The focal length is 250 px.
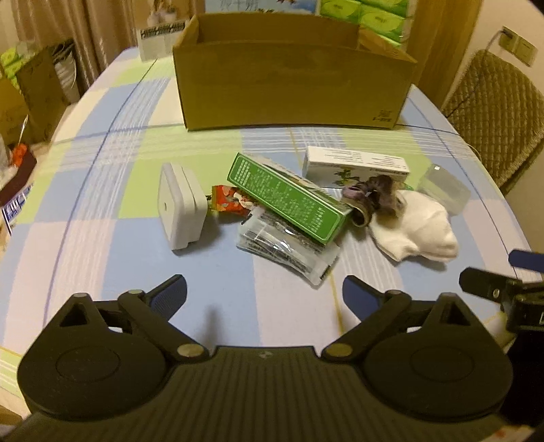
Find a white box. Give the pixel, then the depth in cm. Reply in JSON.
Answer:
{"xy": [354, 167], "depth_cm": 26.1}

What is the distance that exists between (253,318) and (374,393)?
0.17 metres

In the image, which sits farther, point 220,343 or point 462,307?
point 220,343

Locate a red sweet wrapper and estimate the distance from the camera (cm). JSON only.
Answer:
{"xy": [228, 201], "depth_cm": 24.1}

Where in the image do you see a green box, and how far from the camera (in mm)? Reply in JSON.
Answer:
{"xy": [289, 197], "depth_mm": 214}

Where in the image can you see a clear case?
[442,190]

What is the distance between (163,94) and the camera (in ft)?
1.30

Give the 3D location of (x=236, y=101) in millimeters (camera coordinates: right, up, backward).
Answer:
(-37, 150, -307)

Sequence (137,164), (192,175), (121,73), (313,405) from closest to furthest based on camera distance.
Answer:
1. (313,405)
2. (192,175)
3. (137,164)
4. (121,73)

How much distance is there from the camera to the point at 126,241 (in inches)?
9.09

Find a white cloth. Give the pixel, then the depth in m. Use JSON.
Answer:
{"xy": [418, 231], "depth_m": 0.209}

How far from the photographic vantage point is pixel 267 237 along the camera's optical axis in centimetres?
21.9

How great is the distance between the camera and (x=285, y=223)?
0.736 feet

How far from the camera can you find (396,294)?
0.09 metres

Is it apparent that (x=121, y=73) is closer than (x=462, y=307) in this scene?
No

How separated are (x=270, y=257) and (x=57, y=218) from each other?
26.7 centimetres

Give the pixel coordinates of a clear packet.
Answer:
(289, 248)

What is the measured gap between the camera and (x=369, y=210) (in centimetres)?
21.9

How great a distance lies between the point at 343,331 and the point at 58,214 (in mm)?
345

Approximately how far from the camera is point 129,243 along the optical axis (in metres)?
0.23

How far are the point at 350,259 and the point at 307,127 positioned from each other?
212 mm

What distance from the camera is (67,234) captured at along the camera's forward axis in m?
0.23

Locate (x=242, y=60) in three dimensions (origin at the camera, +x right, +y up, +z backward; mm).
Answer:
(-26, 182, -256)
